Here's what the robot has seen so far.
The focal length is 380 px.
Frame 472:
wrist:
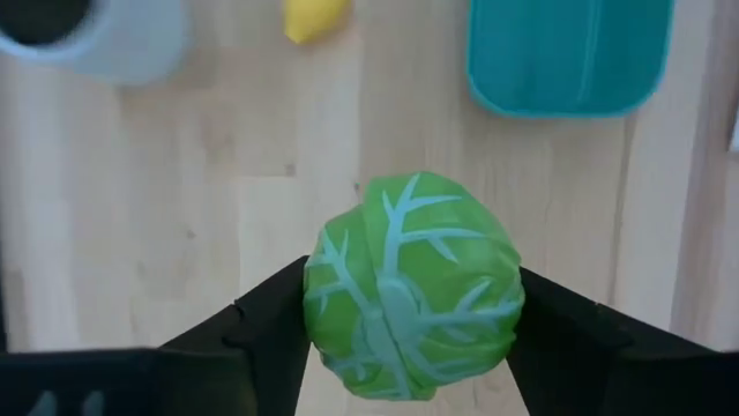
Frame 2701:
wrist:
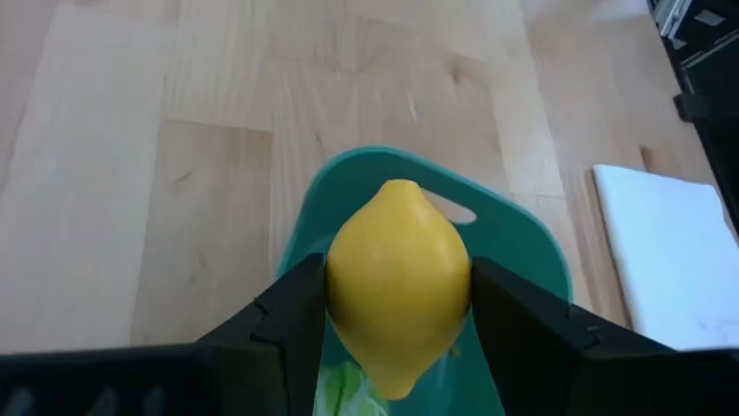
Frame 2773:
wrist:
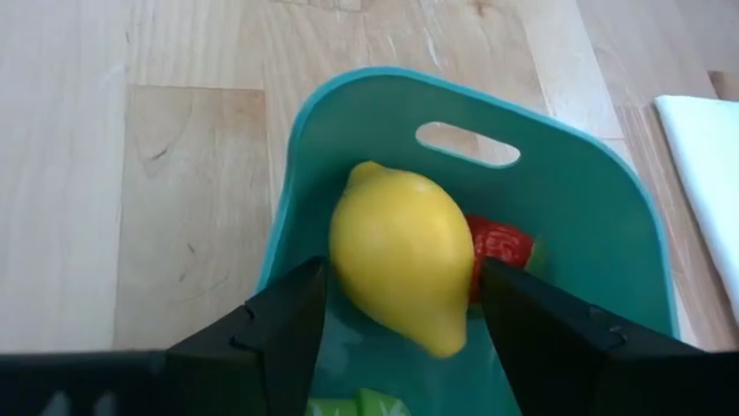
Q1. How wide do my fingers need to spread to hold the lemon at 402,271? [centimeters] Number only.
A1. 4.0

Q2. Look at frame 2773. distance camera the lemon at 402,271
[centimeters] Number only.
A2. 10.0

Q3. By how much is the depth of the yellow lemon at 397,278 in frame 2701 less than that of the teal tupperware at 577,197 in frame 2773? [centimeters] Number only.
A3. 2.2

